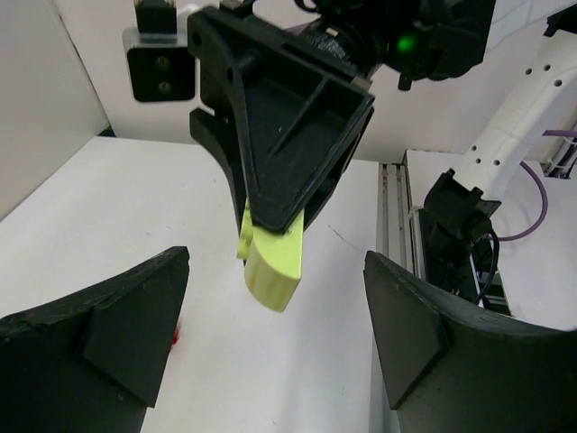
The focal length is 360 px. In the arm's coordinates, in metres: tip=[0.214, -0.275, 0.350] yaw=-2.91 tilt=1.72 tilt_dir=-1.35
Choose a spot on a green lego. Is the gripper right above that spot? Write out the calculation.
Green lego: pixel (275, 266)
Where the gripper would land: (274, 259)
Gap right in the image ≈ 0.002 m
Gap up in the image ≈ -0.015 m
Image right, in the arm's axes = (cos(yaw), sin(yaw)) = (cos(-2.91), sin(-2.91)) = (-0.973, -0.230)
Image up, in the arm's axes = (-sin(yaw), cos(yaw)) = (0.230, -0.973)
Move = gap right · image right + gap up · image up = 0.002 · (-0.973, -0.230) + (-0.015) · (0.230, -0.973) = (-0.005, 0.014) m
Goal = tip + move = (0.214, -0.275) + (-0.005, 0.014) = (0.209, -0.261) m
Distance to move = √((-0.005)² + 0.014²) = 0.015 m
Lined up (within 0.02 m)? 0.015 < 0.02, so yes
